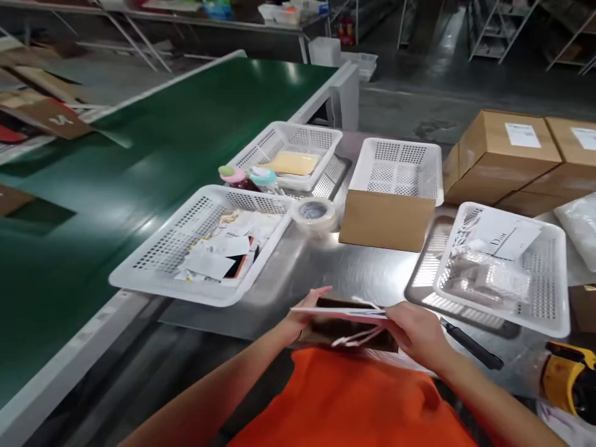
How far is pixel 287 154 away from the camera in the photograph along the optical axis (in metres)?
0.899

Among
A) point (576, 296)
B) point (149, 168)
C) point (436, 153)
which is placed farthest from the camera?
point (149, 168)

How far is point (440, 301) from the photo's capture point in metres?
0.457

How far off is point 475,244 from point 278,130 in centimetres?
97.1

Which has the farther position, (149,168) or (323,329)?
(149,168)

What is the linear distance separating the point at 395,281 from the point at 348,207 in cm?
32.7

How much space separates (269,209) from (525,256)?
883 mm

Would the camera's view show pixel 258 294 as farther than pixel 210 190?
No

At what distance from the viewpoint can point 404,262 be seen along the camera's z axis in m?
0.539

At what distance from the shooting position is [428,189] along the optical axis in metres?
0.654

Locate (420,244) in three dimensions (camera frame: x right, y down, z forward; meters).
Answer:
(0.376, 0.088, 0.540)

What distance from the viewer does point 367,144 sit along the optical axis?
0.749 metres

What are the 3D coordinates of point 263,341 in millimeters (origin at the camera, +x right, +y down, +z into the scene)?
(-51, 253, 350)

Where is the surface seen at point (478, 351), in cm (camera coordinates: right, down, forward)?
(42.4, 42.1, 36.6)

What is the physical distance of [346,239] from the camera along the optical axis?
0.626m

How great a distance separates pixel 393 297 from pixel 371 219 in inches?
12.11

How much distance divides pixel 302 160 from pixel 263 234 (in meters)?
0.460

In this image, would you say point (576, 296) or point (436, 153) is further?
point (436, 153)

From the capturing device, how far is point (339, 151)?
3.231 m

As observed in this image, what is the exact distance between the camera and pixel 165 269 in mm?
705

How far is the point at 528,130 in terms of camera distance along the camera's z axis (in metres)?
0.364

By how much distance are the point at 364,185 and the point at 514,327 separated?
74.9 cm

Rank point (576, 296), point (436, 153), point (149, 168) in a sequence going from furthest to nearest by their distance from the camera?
point (149, 168), point (436, 153), point (576, 296)
